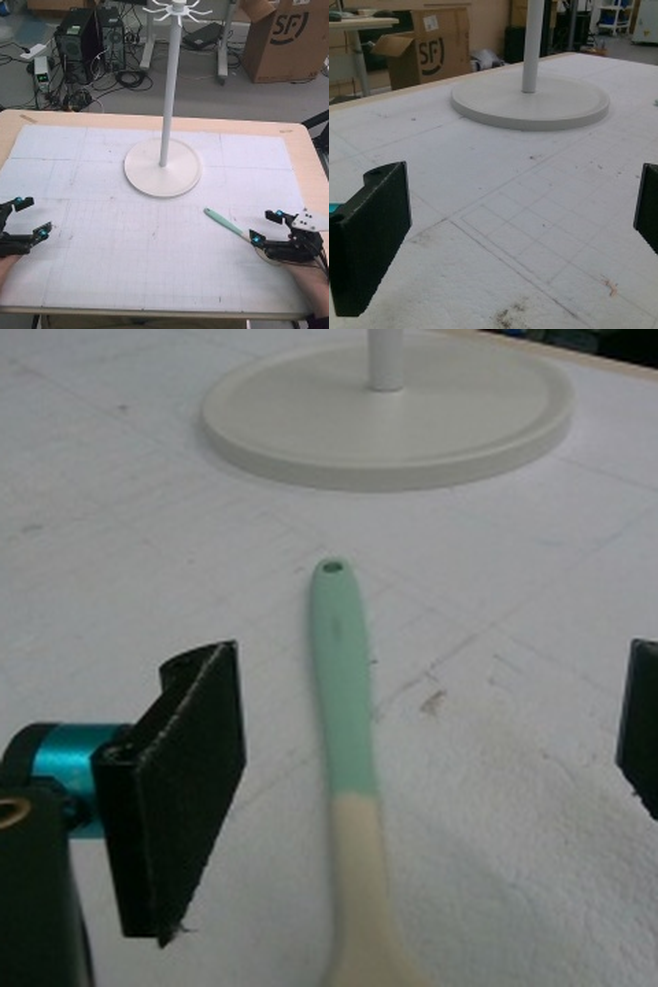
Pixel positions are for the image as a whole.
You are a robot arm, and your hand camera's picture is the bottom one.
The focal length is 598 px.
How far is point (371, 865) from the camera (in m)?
0.13
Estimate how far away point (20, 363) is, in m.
0.45
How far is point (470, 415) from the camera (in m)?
0.30
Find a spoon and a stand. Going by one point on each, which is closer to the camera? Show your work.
Spoon: pixel (346, 728), depth: about 16.3 cm
Stand: pixel (388, 412), depth: about 30.5 cm
Comparison: 16.3 < 30.5
Closer to the camera: spoon
